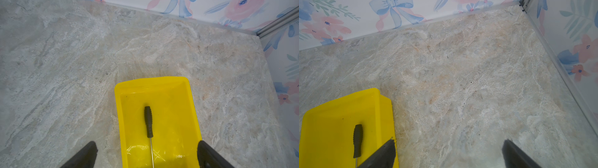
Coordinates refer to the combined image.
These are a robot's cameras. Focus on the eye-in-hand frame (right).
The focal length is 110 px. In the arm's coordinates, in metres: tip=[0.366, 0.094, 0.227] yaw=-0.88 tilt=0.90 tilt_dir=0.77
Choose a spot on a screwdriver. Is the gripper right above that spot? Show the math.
Screwdriver: at (357, 140)
Going straight down, the gripper lands at: (456, 139)
Error right in the image ~ -0.248 m
Error up in the image ~ -0.002 m
Image right, in the arm's axes = (cos(yaw), sin(yaw)) = (cos(-0.88), sin(-0.88)) = (0.637, -0.771)
Image up, in the arm's axes = (-sin(yaw), cos(yaw)) = (0.771, 0.637)
Move = error right * image right + error up * image up = -0.248 * (0.637, -0.771) + (-0.002) * (0.771, 0.637) = (-0.160, 0.190) m
Target = tip + move = (0.366, 0.094) + (-0.160, 0.190) = (0.206, 0.284) m
Distance to move = sqrt((-0.160)**2 + 0.190**2) = 0.248 m
Lined up (within 0.02 m)? 0.248 >= 0.02, so no
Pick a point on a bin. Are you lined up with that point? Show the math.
Bin: at (339, 100)
Going straight down, the gripper lands at: (456, 139)
Error right in the image ~ -0.273 m
Error up in the image ~ 0.079 m
Image right, in the arm's axes = (cos(yaw), sin(yaw)) = (cos(-0.88), sin(-0.88)) = (0.637, -0.771)
Image up, in the arm's axes = (-sin(yaw), cos(yaw)) = (0.771, 0.637)
Move = error right * image right + error up * image up = -0.273 * (0.637, -0.771) + 0.079 * (0.771, 0.637) = (-0.113, 0.261) m
Target = tip + move = (0.366, 0.094) + (-0.113, 0.261) = (0.253, 0.355) m
Distance to move = sqrt((-0.113)**2 + 0.261**2) = 0.284 m
Lined up (within 0.02 m)? 0.284 >= 0.02, so no
